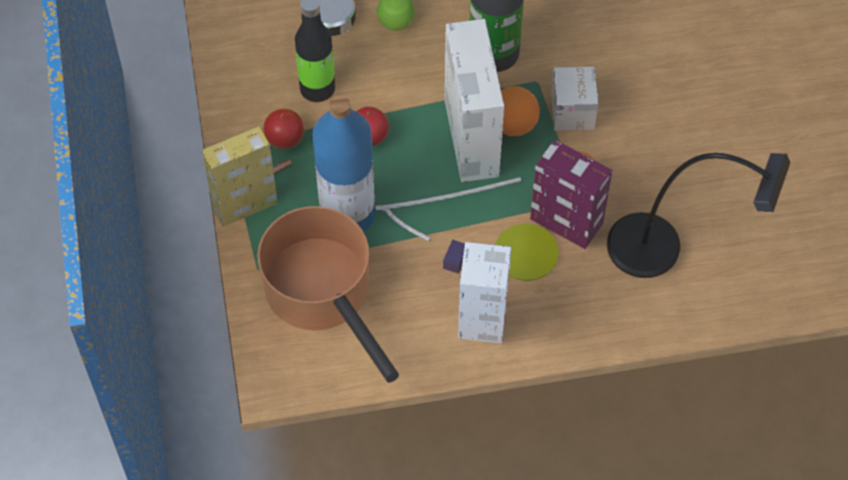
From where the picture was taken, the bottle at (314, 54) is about 2.85 m away.
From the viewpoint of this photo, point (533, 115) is 2.88 m away.
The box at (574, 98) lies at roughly 2.88 m from the camera.
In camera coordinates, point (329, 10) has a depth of 3.02 m.
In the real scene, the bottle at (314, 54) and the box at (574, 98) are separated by 0.43 m, point to point.
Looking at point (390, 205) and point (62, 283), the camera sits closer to point (390, 205).
